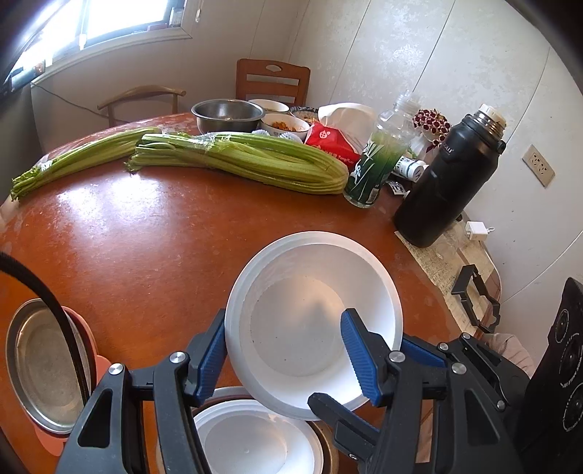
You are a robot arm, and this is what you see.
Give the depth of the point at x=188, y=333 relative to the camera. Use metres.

0.203 metres

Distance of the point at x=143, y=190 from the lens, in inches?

11.6 inches

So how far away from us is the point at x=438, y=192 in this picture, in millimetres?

294 millimetres

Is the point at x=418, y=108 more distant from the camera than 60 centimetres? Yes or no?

no

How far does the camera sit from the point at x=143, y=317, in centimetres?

19.6 centimetres

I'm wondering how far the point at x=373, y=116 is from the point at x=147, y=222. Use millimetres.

440 millimetres

